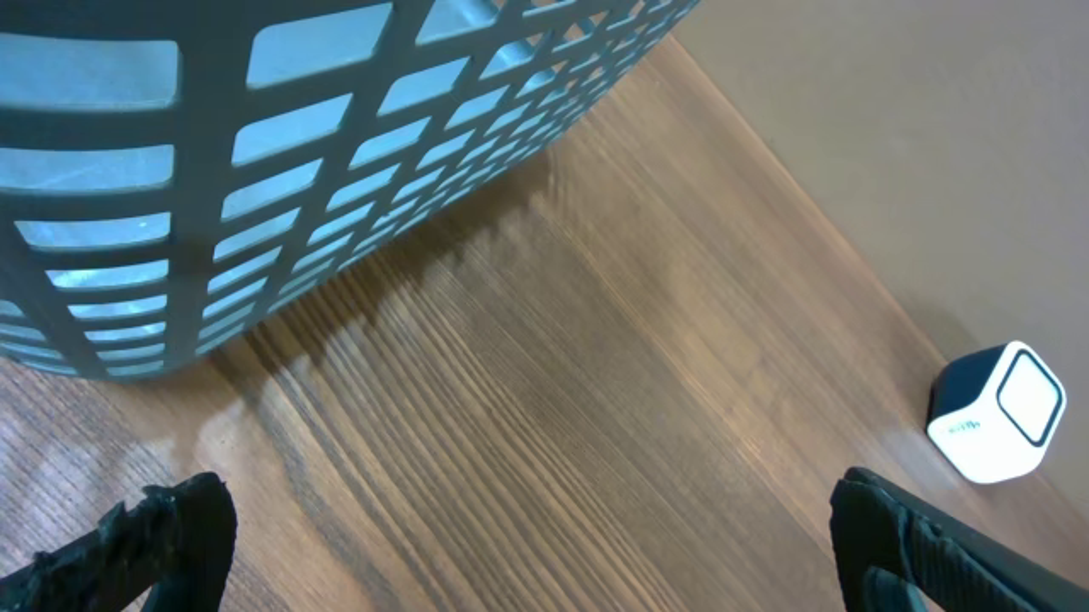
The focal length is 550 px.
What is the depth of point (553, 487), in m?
0.32
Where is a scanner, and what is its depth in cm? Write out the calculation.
Location: (997, 410)
Edges: (945, 458), (1047, 365)
Size in pixels = sqrt((1047 - 945)^2 + (458 - 365)^2) = 138 px
Physical size: about 14.1 cm
Depth = focal length * physical size / size in pixels = 550 * 14.1 / 138 = 56.2 cm
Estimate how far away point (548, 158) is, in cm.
44.2
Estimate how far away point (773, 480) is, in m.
0.41
